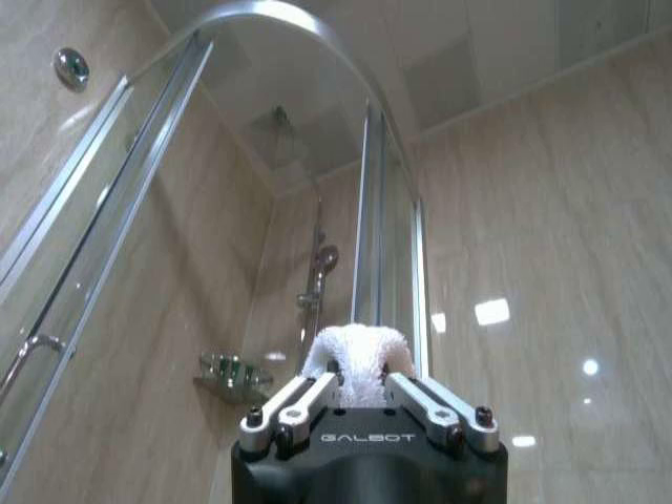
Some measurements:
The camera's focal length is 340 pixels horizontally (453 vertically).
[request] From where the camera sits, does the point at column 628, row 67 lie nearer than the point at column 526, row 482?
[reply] no
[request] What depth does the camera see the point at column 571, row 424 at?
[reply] 86.6 cm
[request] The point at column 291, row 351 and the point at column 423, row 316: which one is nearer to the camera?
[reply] the point at column 423, row 316
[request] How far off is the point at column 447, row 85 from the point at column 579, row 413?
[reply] 108.5 cm
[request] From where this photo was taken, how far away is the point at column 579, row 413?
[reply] 87.2 cm
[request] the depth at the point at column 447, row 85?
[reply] 150.3 cm
